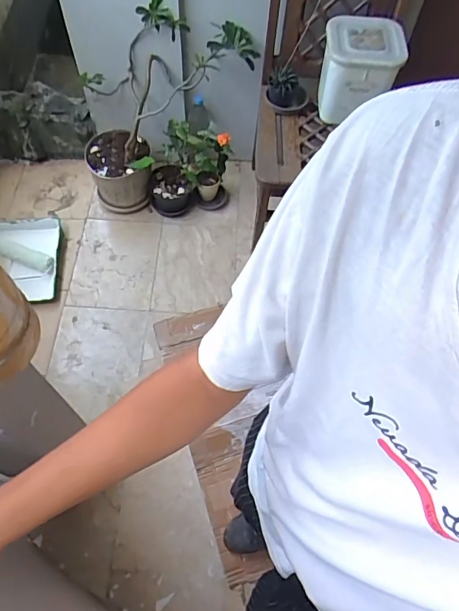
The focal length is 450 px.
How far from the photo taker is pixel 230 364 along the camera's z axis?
1.239 feet

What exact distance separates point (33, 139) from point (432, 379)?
6.862 feet

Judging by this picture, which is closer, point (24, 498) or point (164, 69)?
point (24, 498)

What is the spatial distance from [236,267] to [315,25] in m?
0.827

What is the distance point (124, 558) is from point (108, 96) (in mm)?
1558

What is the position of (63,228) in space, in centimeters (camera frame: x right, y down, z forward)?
(-65.6, -30.5, 179.5)

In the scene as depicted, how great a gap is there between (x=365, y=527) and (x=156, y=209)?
5.233 ft

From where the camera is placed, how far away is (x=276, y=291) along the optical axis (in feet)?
1.031

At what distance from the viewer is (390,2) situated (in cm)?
127.3

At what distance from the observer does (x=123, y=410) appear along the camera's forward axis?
0.401 metres

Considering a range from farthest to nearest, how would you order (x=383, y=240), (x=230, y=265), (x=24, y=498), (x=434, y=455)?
(x=230, y=265) > (x=24, y=498) > (x=434, y=455) > (x=383, y=240)

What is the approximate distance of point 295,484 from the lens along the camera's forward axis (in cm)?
43.5

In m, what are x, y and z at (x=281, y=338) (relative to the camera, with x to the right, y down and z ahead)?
(0.038, 0.024, 0.334)

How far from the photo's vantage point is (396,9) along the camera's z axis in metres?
1.284

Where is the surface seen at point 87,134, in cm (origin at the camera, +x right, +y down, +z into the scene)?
(-59.5, -72.0, 191.0)

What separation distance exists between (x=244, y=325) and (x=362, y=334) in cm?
10.1

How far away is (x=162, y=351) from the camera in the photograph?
5.142 ft

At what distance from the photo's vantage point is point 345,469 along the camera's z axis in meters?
0.354

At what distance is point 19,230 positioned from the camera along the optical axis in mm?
1756

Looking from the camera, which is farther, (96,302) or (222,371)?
(96,302)

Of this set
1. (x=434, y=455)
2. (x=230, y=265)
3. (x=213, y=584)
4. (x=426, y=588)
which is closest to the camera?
(x=434, y=455)

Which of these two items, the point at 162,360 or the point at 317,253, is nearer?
the point at 317,253

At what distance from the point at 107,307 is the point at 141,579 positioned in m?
0.865
